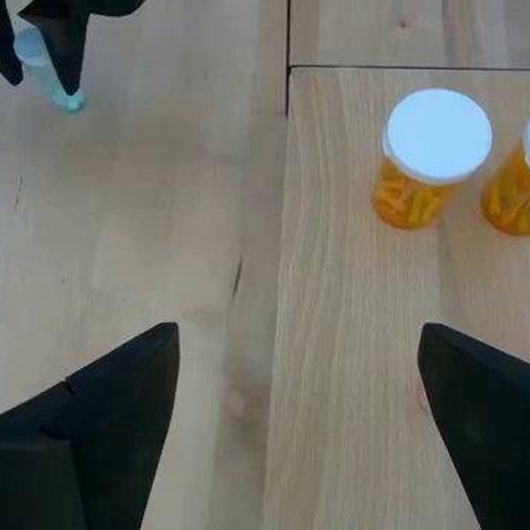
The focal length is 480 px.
The real width of the white cap @ (437, 131) is roughly 2 in.
From where the picture was taken, the white cap @ (437, 131) is about 8 in away.
